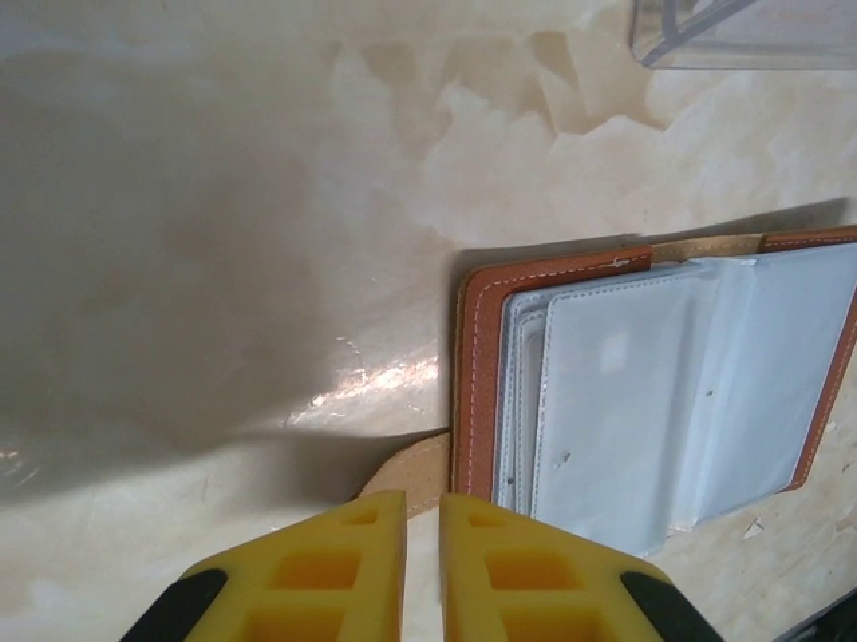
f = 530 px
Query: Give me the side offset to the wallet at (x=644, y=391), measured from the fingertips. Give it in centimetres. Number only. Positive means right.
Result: 6.0
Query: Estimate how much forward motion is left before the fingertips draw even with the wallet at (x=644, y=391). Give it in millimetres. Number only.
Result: 53
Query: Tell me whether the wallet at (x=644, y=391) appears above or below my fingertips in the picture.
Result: above
